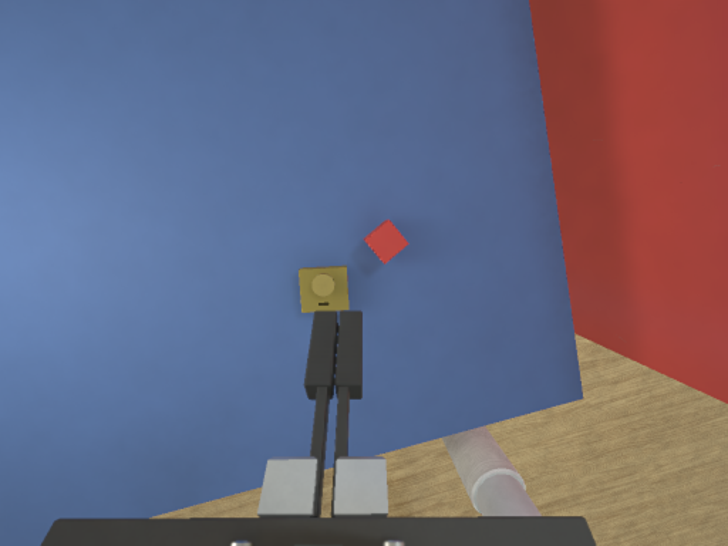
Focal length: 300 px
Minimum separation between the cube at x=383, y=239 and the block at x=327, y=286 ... 0.04 metres
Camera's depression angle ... 80°
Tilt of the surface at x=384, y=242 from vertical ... 90°
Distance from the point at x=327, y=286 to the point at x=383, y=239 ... 0.10 metres
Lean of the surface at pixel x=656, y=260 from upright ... 0°
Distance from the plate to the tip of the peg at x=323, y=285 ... 0.01 metres
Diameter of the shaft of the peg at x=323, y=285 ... 0.03 metres
